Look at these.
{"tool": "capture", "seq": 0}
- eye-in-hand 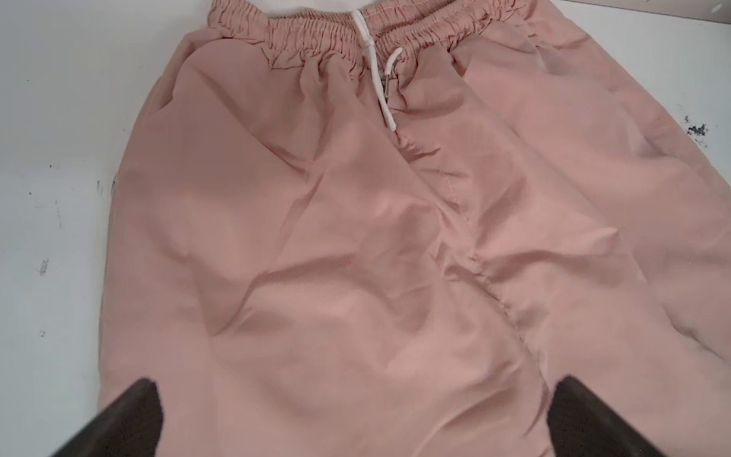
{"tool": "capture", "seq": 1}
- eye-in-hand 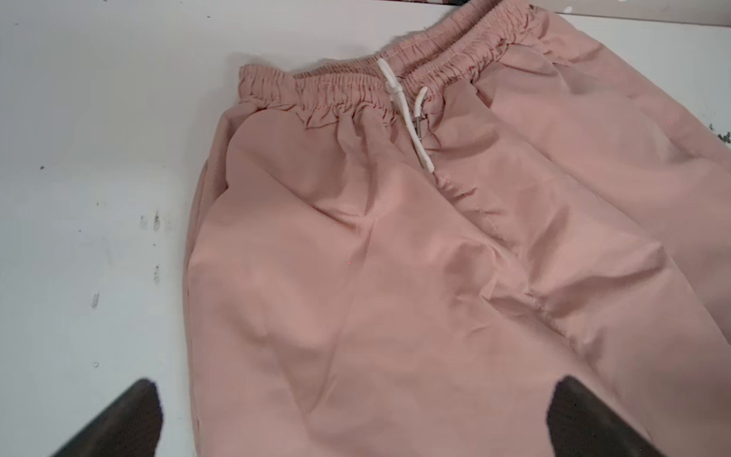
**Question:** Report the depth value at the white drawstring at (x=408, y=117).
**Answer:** The camera is 33.5 cm from the white drawstring at (x=408, y=117).

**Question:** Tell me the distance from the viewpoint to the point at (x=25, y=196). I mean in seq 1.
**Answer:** Approximately 28.1 cm.

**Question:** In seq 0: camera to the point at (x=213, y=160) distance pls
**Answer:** The depth is 27.7 cm.

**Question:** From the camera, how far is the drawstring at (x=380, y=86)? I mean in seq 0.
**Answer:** That's 32.5 cm.

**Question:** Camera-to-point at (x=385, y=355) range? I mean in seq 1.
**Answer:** Roughly 28.6 cm.

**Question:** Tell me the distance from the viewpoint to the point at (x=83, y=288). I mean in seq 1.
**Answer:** It's 27.5 cm away.

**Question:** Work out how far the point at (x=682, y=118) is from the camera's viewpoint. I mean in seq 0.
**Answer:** It's roughly 41.4 cm from the lens.

